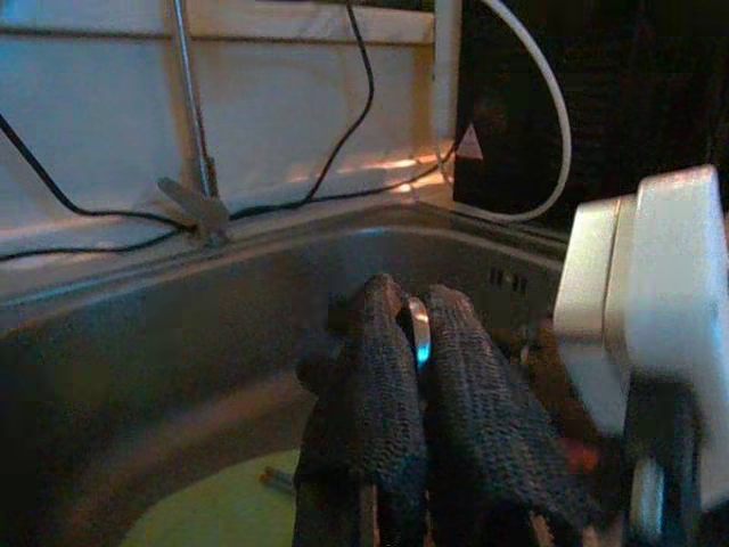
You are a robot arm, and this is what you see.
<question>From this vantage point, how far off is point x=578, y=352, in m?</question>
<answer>0.092 m</answer>
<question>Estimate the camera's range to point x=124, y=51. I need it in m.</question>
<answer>0.420 m</answer>
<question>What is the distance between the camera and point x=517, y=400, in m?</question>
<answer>0.064 m</answer>
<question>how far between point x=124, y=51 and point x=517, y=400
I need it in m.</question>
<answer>0.486 m</answer>
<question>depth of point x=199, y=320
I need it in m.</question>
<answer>0.447 m</answer>
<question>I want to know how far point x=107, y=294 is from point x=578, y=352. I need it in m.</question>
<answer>0.400 m</answer>
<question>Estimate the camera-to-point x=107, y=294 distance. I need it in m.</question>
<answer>0.392 m</answer>
